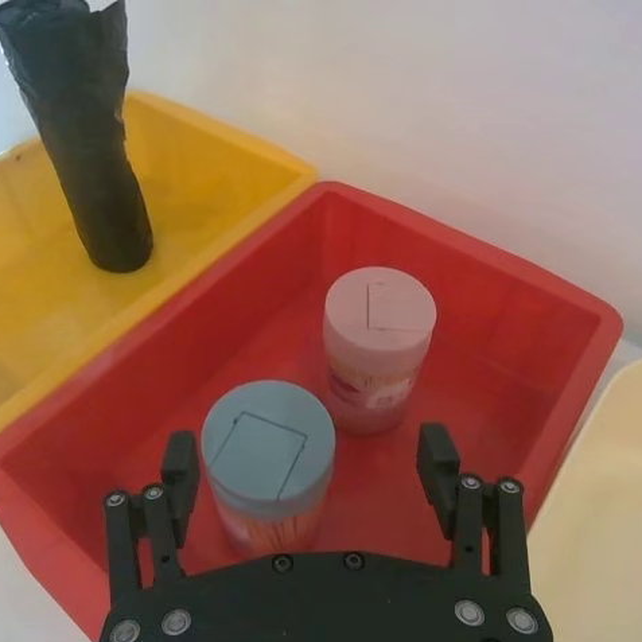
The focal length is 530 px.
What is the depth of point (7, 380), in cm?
30.8
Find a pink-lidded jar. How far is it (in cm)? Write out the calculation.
Location: (378, 345)
Endpoints: (326, 350), (425, 350)
Apparent size = 425 - 326 = 99 px
Real size ≈ 4.4 cm
Depth = focal length · real size / apparent size = 530 · 4.4 / 99 = 23.6 cm
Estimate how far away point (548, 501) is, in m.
0.18
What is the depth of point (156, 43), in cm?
45.5
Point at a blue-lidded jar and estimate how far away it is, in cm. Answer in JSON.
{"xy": [265, 456], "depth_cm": 19.1}
